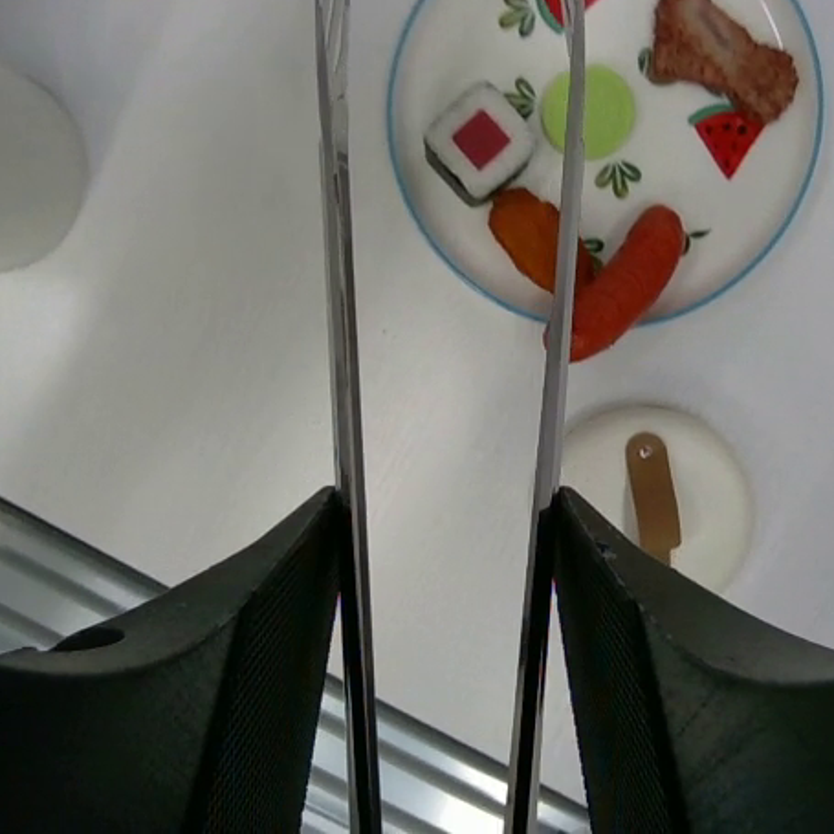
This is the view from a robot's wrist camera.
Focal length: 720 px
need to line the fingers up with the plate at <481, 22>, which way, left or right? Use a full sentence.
In the photo, the plate at <481, 22> is found to the right of the gripper.
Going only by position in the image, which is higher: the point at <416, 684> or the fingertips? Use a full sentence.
In the image, the fingertips appear higher than the point at <416, 684>.
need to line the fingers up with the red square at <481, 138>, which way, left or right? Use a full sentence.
In the photo, the red square at <481, 138> is found to the right of the gripper.
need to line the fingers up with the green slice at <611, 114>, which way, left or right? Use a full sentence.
In the photo, the green slice at <611, 114> is found to the right of the gripper.
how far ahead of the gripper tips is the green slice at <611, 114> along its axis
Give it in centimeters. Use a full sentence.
Counting only the direction the gripper points, the green slice at <611, 114> is ahead of the jaw tips by 25.0 cm.
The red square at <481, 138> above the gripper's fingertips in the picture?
Yes.
